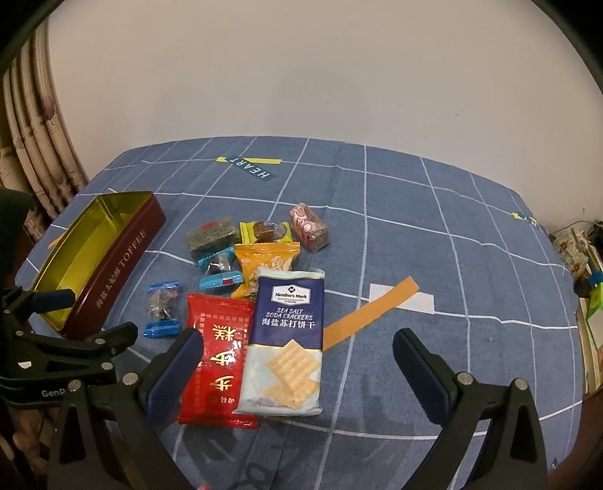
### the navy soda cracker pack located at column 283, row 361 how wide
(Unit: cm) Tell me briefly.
Width-wise, the navy soda cracker pack located at column 283, row 361 comes in at 5.2 cm.

